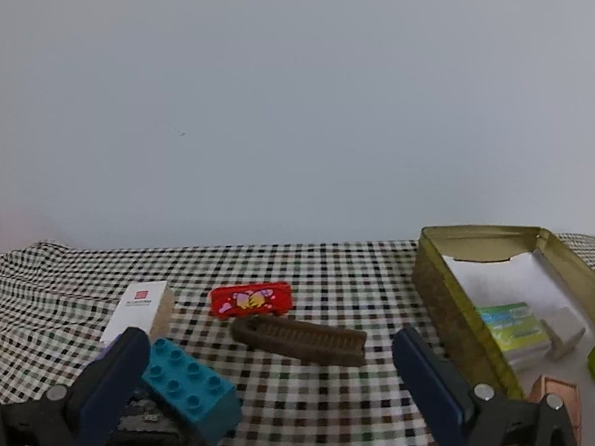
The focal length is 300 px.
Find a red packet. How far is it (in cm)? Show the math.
Location: (242, 300)
Edge pixels: (211, 303), (291, 297)
Size in pixels = √((291 - 211)² + (303 - 297)²) = 80 px
Real size ≈ 6.2 cm
Depth = focal length · real size / size in pixels = 300 · 6.2 / 80 = 23.2 cm
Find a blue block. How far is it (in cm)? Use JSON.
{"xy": [199, 395], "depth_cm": 13.1}
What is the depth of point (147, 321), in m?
0.203
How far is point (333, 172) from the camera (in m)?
0.318
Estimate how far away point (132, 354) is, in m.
0.088
